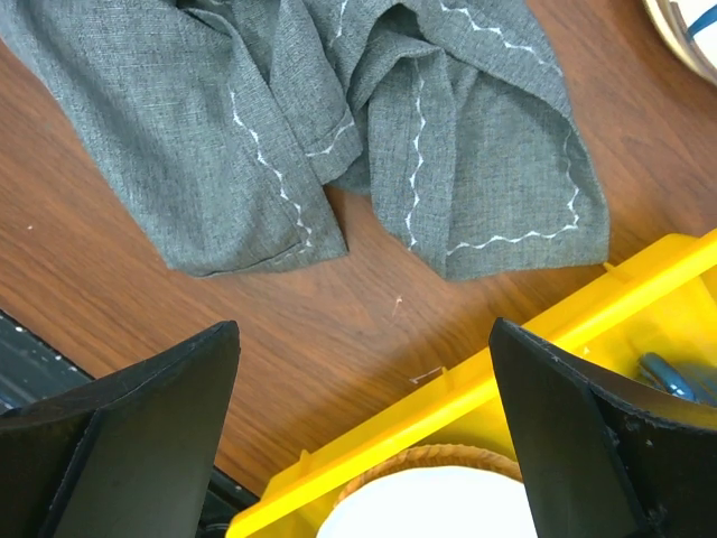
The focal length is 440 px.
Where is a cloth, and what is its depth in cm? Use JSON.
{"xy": [217, 111], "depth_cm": 24.6}
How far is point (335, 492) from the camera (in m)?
0.34
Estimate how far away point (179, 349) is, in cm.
11.2
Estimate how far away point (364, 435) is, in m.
0.31
